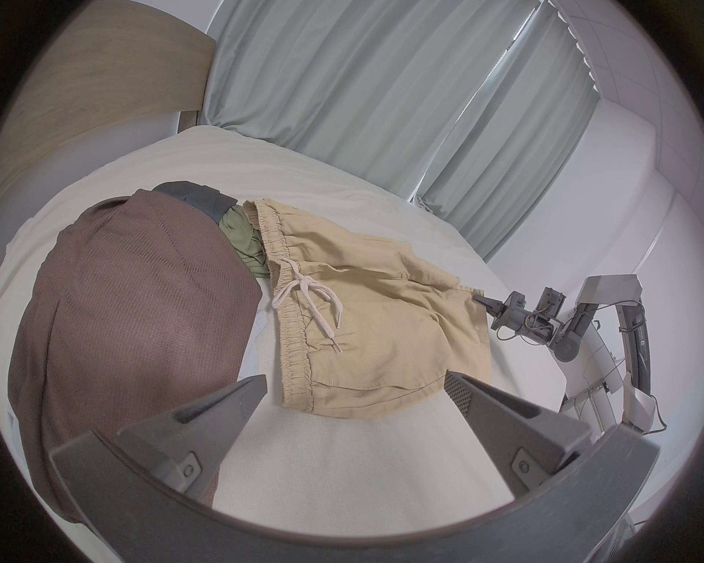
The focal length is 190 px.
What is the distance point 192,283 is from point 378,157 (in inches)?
48.92

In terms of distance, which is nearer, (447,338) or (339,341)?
(339,341)

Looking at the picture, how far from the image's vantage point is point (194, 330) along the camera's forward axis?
13.7 centimetres

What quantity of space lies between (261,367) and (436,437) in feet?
0.781

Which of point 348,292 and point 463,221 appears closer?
point 348,292

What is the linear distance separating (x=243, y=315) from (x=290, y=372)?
7.9 centimetres

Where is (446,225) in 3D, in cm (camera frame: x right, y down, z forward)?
(76.2, -45.5, 139.8)

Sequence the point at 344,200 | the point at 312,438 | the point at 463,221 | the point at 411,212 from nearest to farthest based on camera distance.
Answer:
the point at 312,438 → the point at 344,200 → the point at 411,212 → the point at 463,221

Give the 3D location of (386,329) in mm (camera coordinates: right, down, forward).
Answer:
(54, 73, 288)

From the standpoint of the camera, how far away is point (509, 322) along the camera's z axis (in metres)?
0.347

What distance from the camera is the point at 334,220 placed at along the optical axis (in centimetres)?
47.2

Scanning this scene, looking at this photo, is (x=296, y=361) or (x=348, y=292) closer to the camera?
(x=296, y=361)

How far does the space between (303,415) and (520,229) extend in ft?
7.911

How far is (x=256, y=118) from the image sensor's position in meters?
0.746

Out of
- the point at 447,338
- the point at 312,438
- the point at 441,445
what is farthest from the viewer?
the point at 447,338

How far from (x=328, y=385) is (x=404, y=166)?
1.347 m

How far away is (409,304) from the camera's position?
13.61 inches

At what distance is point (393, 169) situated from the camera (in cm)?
114.0

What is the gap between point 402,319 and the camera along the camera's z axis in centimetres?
31.4

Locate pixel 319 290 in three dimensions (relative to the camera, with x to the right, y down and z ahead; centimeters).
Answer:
(-4.3, 1.2, 25.2)

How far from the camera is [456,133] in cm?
96.3

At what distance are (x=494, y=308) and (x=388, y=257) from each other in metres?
0.310

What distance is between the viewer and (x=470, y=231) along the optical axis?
159.8 cm
